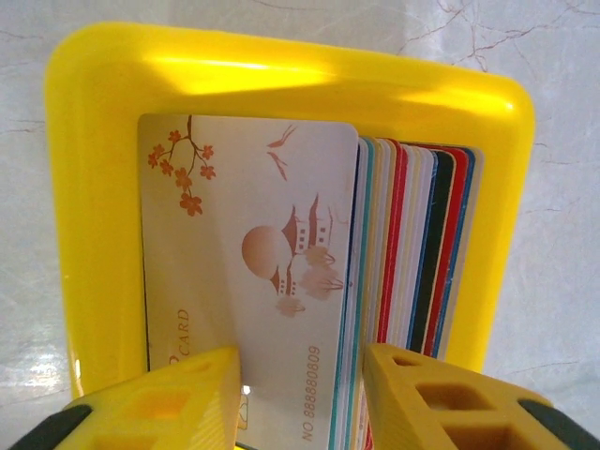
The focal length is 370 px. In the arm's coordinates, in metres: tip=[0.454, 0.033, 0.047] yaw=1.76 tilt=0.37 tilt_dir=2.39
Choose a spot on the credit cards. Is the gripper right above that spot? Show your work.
Credit cards: at (282, 272)
Going straight down, the gripper lands at: (301, 365)
Error right in the image ≈ -0.006 m
Error up in the image ≈ 0.028 m
Image right, in the arm's axes = (cos(yaw), sin(yaw)) = (cos(1.76), sin(1.76)) = (-0.188, 0.982)
Image up, in the arm's axes = (-sin(yaw), cos(yaw)) = (-0.982, -0.188)
Move = error right × image right + error up × image up = -0.006 × (-0.188, 0.982) + 0.028 × (-0.982, -0.188) = (-0.026, -0.011) m
New position = tip + move = (0.454, 0.033) + (-0.026, -0.011) = (0.428, 0.022) m
Distance to move = √((-0.026)² + (-0.011)²) = 0.028 m
Lined up (within 0.02 m)? 0.028 ≥ 0.02, so no
